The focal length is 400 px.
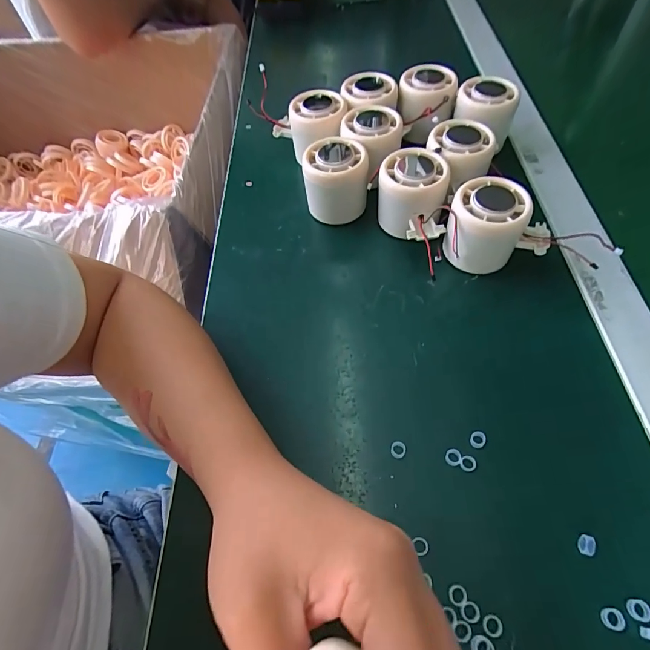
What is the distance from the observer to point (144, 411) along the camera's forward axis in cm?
22.2

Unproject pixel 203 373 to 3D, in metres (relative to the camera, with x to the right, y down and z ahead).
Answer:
(-0.073, 0.029, 0.237)

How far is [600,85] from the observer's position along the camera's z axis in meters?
1.02

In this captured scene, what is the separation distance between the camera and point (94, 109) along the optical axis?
2.435 ft

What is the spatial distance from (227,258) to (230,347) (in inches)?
3.52

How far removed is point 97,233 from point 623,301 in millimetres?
488

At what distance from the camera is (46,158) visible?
805 millimetres

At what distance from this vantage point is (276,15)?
0.62 meters

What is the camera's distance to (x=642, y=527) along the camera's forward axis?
218mm

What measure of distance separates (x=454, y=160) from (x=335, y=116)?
0.384ft

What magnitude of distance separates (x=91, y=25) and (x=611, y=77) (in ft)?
3.82

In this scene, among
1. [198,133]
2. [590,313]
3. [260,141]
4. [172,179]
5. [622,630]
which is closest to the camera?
[622,630]

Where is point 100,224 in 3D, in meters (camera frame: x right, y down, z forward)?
(-0.235, -0.105, 0.415)

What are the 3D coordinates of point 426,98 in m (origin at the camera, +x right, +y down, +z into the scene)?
(0.097, -0.216, 0.379)

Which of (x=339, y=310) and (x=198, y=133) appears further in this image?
(x=198, y=133)

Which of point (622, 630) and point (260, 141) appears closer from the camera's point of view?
point (622, 630)

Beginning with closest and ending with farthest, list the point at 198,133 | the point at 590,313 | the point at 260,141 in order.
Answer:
the point at 590,313 < the point at 260,141 < the point at 198,133

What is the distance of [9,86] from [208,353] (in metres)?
0.81

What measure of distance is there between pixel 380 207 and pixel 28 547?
0.31 metres

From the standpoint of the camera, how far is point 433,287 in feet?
1.05

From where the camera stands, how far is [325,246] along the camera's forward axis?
35.5 centimetres

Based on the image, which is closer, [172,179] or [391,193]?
[391,193]

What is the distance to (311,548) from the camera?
0.13 metres
